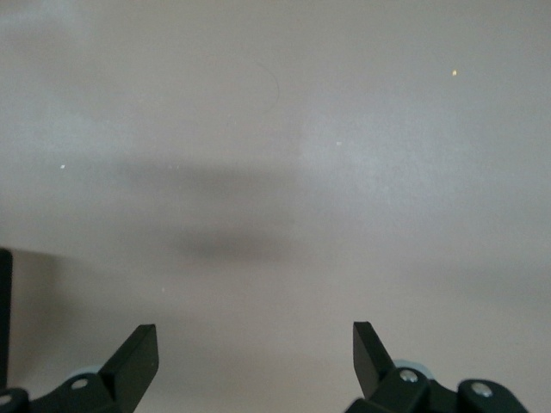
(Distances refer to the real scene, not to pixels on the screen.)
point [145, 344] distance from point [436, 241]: 35cm
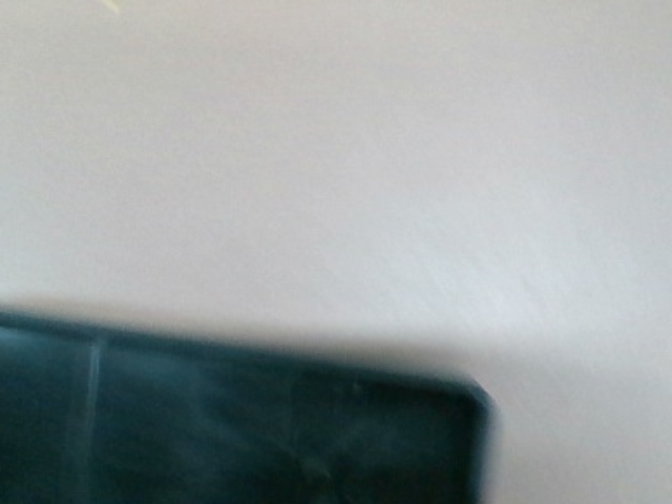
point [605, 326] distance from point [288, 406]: 15cm
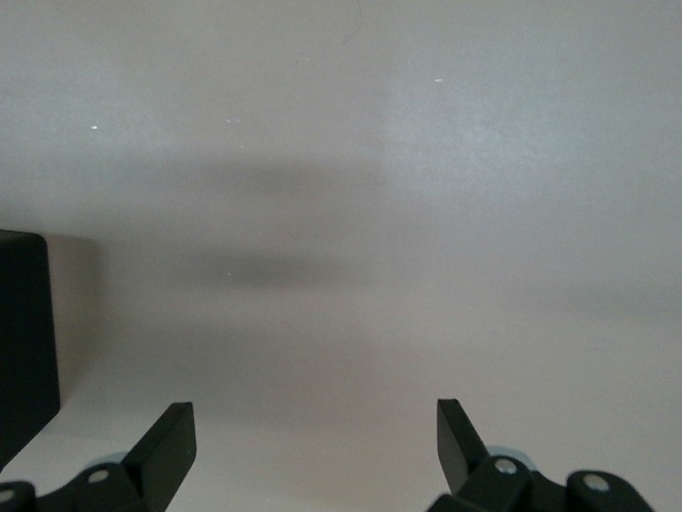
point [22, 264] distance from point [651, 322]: 64cm
